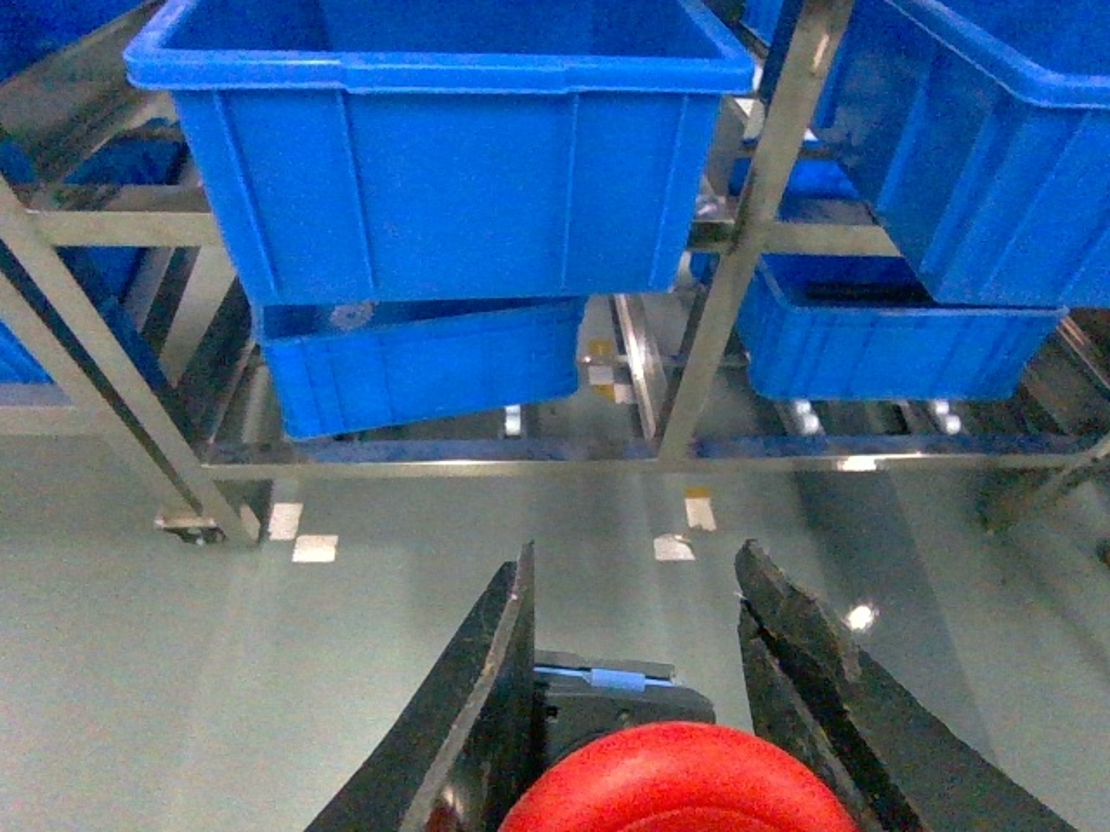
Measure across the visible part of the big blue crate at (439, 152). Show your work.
True span ≈ 31.2 cm
Edges: (195, 152), (706, 152)
Span in the image = 706 - 195 = 511 px
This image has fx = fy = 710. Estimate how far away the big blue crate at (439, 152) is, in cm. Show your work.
Depth = focal length * true span / span in the image = 710 * 31.2 / 511 = 43.4 cm
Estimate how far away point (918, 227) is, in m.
0.564
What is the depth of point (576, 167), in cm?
44.3
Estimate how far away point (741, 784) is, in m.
0.070
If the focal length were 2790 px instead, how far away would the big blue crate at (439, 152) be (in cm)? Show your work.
Depth = focal length * true span / span in the image = 2790 * 31.2 / 511 = 170.3 cm
